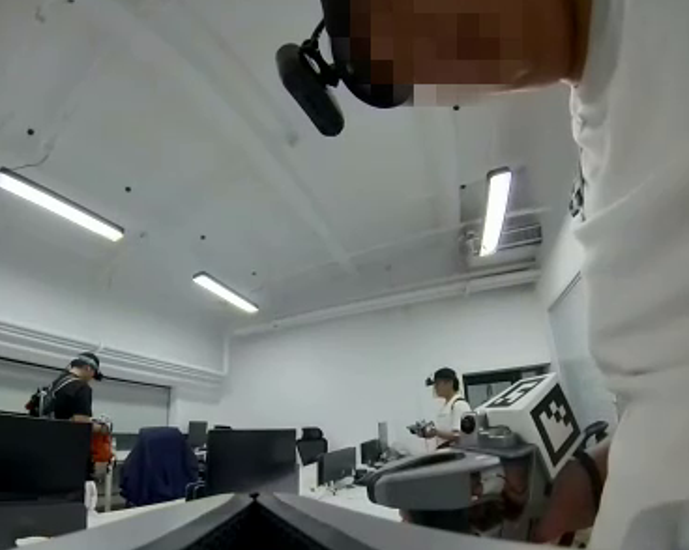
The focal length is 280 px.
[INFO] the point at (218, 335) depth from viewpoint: 476 centimetres
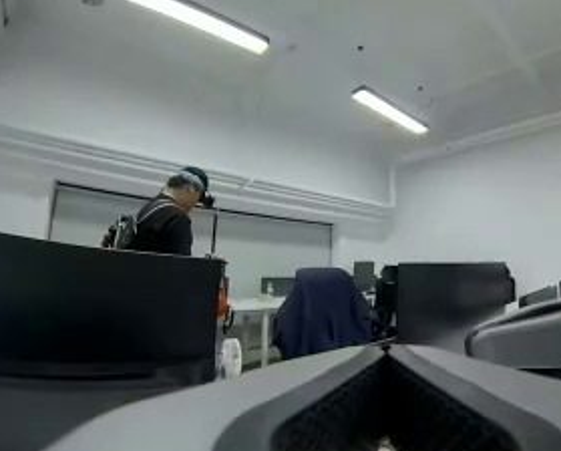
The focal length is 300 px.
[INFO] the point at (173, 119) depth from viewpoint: 342 centimetres
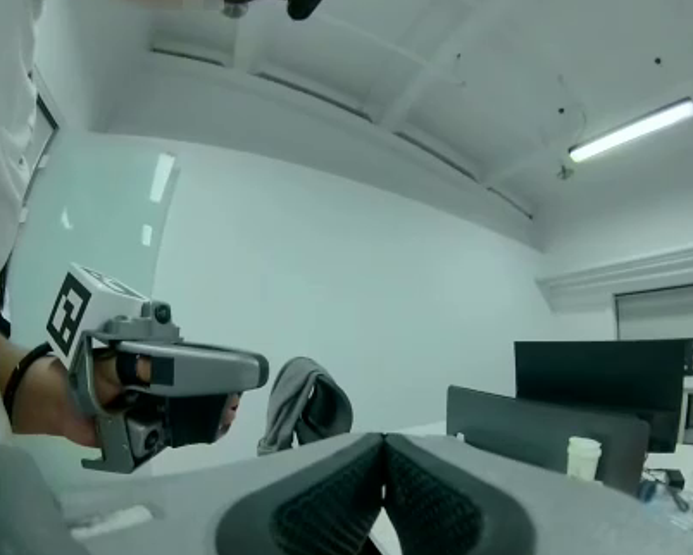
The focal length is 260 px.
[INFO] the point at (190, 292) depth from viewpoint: 156 centimetres
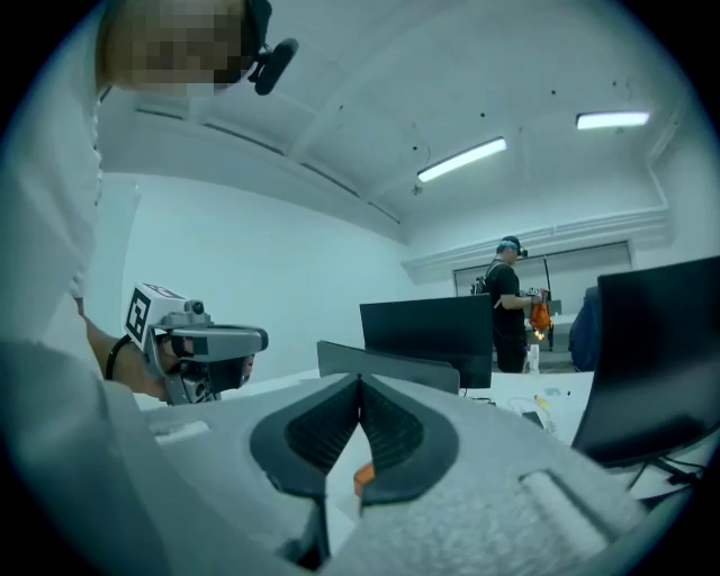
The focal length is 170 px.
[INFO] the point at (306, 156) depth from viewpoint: 217 centimetres
